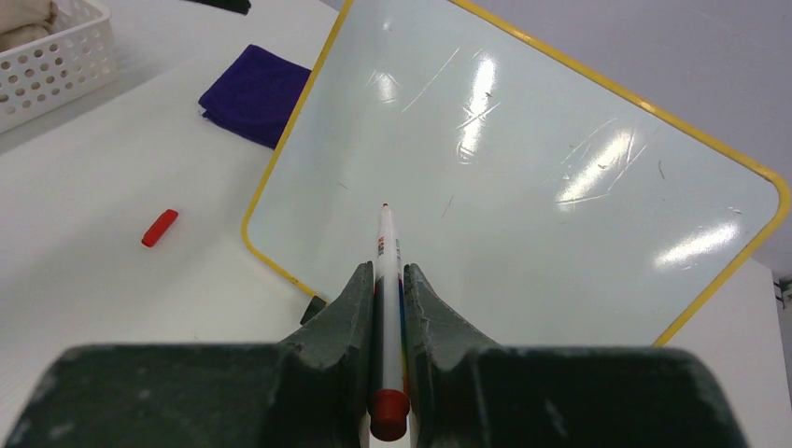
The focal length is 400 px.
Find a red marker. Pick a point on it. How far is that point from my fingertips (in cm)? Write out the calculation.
Where the fingertips would meet: pixel (389, 270), depth ~ 15.0 cm
Red marker: pixel (161, 226), depth ~ 39.1 cm
Forward = object depth - fingertip depth = 39.1 - 15.0 = 24.1 cm
Right of the fingertips ~ -22.5 cm
Down from the fingertips ~ -1.6 cm
Total distance = sqrt(forward**2 + right**2 + down**2) = sqrt(24.1**2 + (-22.5)**2 + (-1.6)**2) = 33.0 cm
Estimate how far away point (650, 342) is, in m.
0.30
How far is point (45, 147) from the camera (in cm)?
41.2
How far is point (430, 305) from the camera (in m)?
0.10
